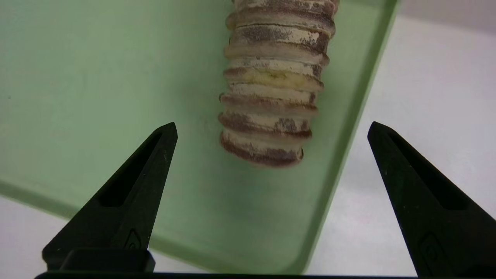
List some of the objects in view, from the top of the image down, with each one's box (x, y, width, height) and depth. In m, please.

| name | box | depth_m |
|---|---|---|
| green plastic tray | [0, 0, 398, 274] | 0.212 |
| brown ridged tube | [219, 0, 120, 167] | 0.143 |

